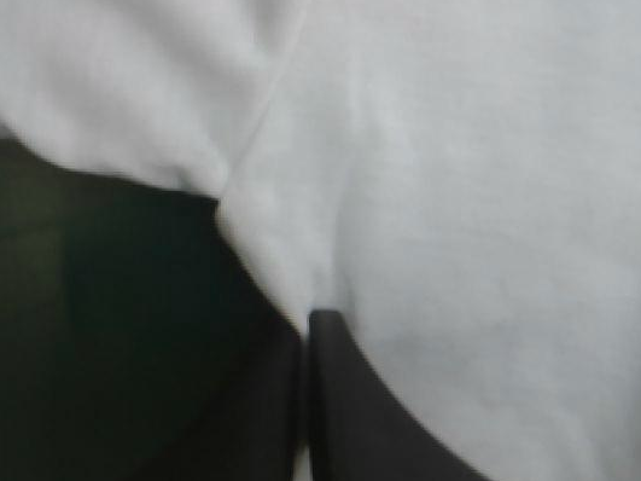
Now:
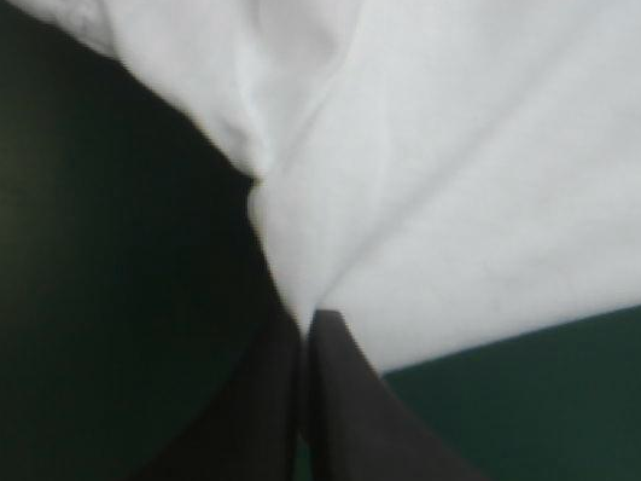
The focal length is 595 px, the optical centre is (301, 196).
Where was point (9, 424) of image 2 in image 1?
out of view
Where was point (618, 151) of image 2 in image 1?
out of view
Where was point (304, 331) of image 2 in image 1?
on the gripper
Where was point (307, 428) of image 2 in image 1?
on the gripper
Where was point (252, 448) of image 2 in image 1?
on the gripper
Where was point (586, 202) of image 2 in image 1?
out of view
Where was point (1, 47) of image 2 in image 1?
out of view
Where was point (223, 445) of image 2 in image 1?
on the gripper
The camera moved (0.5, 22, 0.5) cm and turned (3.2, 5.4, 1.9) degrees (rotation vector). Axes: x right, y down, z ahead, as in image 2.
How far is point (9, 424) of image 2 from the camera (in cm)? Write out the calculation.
In image 1: out of view, so can't triangulate
Depth by eye: about 15.8 cm
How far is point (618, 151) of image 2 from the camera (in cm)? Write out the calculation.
In image 1: out of view, so can't triangulate
Depth by eye: about 15.4 cm
